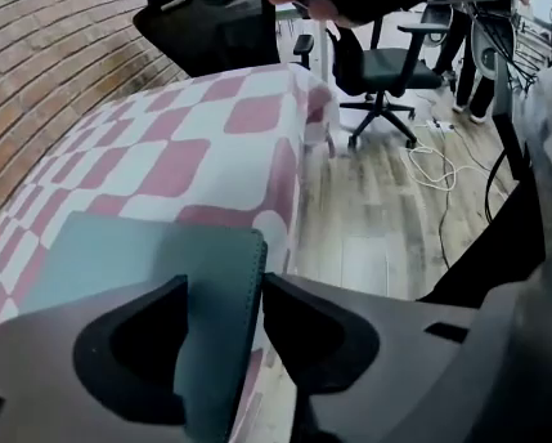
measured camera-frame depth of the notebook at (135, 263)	107 millimetres
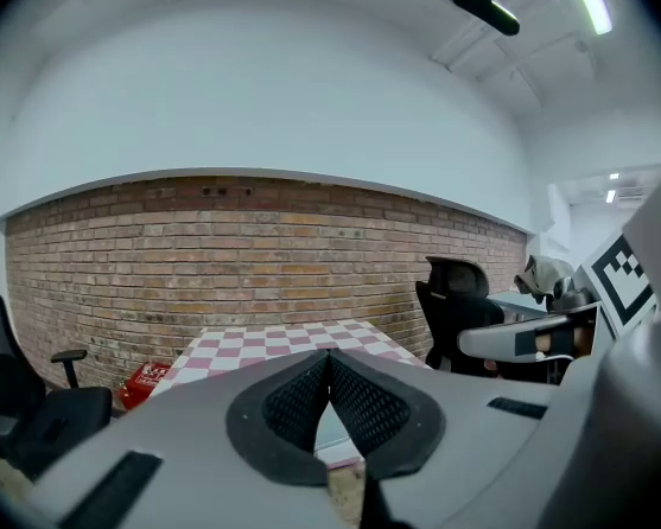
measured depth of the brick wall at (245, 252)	743 millimetres
